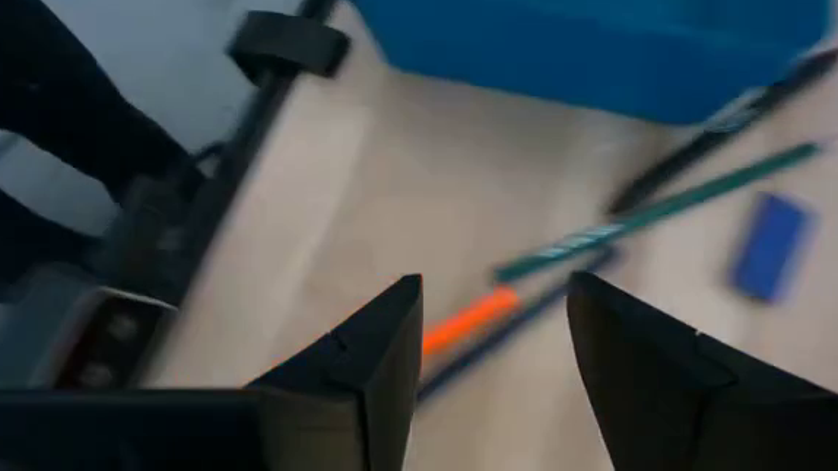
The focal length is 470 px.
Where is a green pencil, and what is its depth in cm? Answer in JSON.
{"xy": [666, 209], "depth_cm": 20.8}
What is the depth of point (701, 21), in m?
0.240
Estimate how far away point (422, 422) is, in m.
0.186
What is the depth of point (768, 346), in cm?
19.0
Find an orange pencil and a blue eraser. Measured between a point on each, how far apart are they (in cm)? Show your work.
Orange pencil: at (469, 321), depth ≈ 19.5 cm
Blue eraser: at (770, 244), depth ≈ 19.7 cm
Offset in the image plane ≈ 13.0 cm
Depth offset = 19.7 − 19.5 = 0.2 cm
Straight-line distance = √(offset in the image plane² + depth offset²) = √(13.0² + 0.2²) = 13.0 cm
